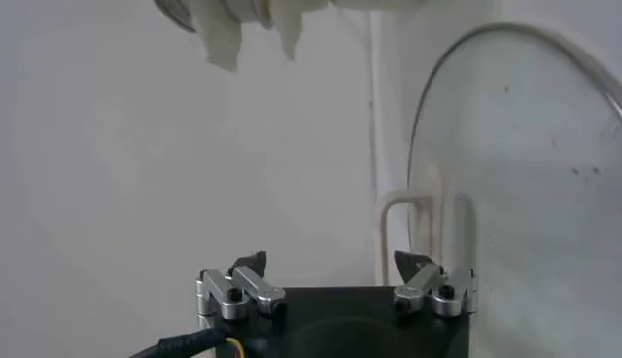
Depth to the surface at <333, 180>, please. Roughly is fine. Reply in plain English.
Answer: Maybe 24 inches.
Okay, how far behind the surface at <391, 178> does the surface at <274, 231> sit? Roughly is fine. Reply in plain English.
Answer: That's about 6 inches.
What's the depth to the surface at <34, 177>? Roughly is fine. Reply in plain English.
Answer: About 23 inches from the camera.
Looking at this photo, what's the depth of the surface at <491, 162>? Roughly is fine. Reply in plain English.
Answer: The surface at <491, 162> sits about 8 inches away.
